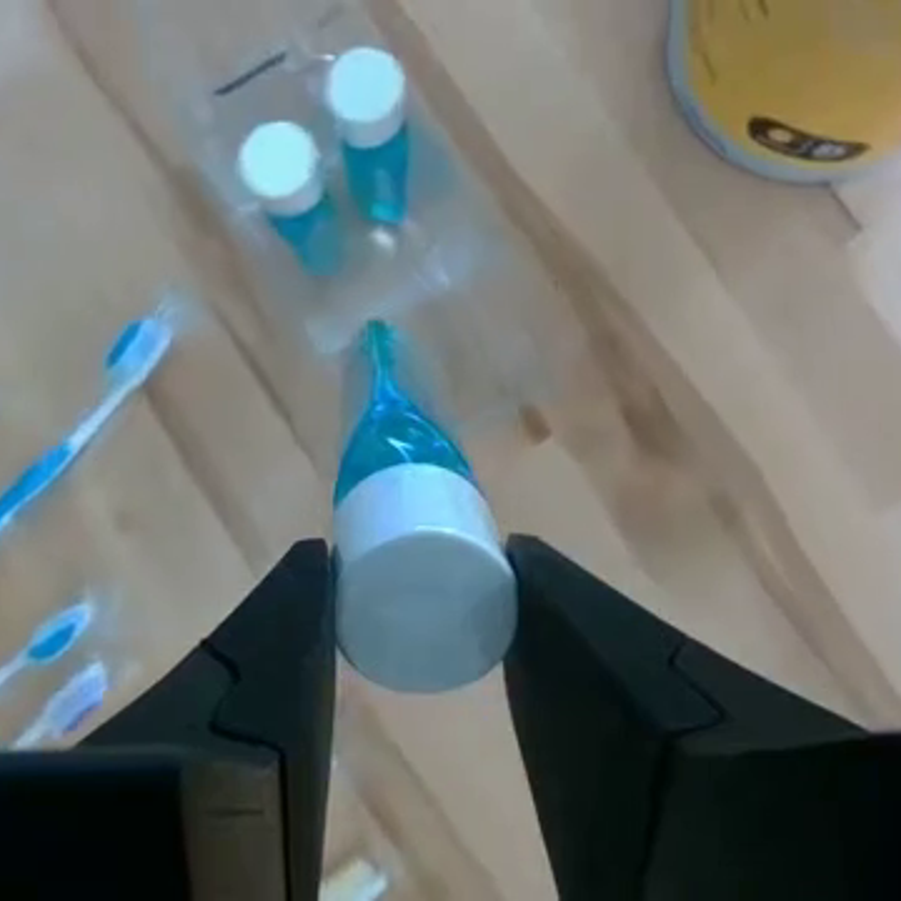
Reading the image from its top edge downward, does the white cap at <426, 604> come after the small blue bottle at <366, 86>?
yes
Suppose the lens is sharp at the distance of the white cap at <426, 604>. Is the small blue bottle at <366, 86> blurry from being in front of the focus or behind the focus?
behind the focus
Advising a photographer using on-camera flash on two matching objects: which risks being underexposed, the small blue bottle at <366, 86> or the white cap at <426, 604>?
the small blue bottle
